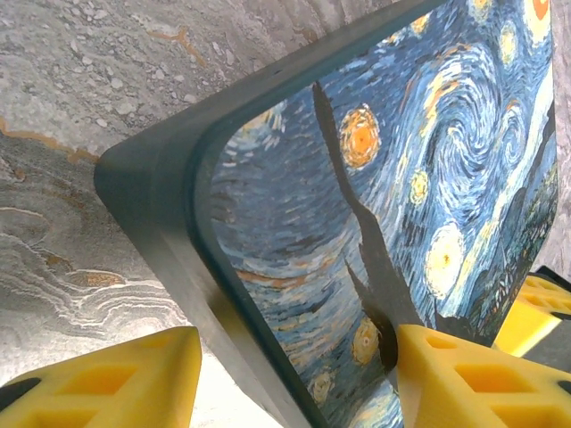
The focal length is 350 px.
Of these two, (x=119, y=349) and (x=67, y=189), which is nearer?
(x=119, y=349)

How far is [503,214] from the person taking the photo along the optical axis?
134 millimetres

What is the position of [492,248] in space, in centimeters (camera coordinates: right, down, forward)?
(7.6, 1.3, 13.1)

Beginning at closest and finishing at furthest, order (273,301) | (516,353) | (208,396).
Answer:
(273,301) < (208,396) < (516,353)

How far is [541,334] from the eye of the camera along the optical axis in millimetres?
179

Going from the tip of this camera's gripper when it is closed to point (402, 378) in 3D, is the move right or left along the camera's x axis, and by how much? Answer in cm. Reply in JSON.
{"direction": "right", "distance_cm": 2.6}

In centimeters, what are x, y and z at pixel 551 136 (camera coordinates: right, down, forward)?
(12.2, -3.6, 16.1)

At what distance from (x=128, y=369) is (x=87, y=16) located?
0.100 meters

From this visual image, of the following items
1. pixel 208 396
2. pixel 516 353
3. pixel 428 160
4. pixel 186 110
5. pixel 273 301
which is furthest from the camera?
pixel 516 353

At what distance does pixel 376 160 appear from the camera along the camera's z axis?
0.077 metres

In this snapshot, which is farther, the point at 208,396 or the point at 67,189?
the point at 208,396

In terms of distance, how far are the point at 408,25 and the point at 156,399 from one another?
9.6cm

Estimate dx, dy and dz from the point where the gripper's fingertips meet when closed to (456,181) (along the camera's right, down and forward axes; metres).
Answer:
(0.049, -0.045, 0.011)

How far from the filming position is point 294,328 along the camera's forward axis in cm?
6.7

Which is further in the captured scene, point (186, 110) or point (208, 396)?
point (208, 396)

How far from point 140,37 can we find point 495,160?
12.7 cm

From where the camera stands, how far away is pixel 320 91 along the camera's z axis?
0.064 meters

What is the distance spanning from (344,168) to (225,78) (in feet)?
0.278

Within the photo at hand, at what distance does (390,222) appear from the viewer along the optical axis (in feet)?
0.275

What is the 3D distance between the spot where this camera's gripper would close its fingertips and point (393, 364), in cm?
2.7

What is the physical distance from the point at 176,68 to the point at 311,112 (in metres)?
0.080

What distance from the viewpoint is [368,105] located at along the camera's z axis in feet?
0.240

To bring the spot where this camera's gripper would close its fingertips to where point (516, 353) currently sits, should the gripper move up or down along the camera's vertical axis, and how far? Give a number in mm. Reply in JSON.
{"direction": "down", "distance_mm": 38}

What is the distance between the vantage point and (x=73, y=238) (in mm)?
107

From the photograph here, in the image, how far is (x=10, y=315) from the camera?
3.91 inches

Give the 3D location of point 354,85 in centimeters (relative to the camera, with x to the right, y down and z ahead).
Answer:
(1.3, -2.6, 7.0)

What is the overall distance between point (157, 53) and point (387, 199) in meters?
0.091
